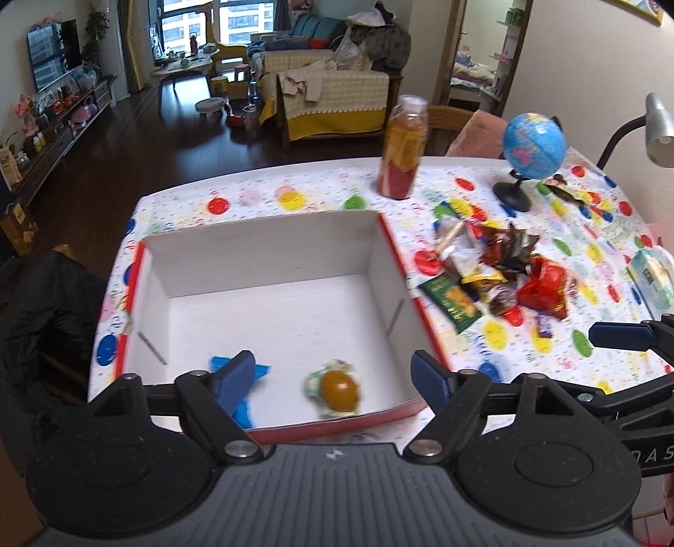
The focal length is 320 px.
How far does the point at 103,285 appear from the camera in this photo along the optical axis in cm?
50.9

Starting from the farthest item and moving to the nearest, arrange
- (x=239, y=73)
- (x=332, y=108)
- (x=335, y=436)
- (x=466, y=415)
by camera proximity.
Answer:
(x=239, y=73)
(x=332, y=108)
(x=335, y=436)
(x=466, y=415)

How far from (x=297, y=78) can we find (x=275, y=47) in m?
1.090

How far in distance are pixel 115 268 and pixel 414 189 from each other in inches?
21.41

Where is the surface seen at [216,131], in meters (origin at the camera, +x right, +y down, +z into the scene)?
(-0.964, -1.225, 2.269)

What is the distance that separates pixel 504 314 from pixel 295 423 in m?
0.316

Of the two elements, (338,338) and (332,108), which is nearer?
(338,338)

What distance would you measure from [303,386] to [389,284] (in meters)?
0.146

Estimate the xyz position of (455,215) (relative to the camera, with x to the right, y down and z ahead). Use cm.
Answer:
(22.1, -11.9, 53.6)

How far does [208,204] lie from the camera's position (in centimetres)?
50.7

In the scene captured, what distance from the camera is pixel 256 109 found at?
6.693ft

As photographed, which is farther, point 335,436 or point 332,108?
point 332,108

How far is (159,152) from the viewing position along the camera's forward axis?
2047 millimetres

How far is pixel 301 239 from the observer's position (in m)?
0.361

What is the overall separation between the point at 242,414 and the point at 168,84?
4.506 metres

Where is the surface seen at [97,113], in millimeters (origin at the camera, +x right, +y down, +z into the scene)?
(-2695, -1910, 2469)

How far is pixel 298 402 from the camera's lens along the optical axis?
0.313 meters

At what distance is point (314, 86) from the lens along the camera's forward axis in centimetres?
163.2

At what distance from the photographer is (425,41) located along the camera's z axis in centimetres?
161.8

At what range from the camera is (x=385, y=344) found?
36.4 cm

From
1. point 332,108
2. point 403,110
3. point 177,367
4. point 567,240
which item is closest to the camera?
point 177,367

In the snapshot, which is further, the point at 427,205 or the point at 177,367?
the point at 427,205

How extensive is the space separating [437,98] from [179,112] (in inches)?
95.60
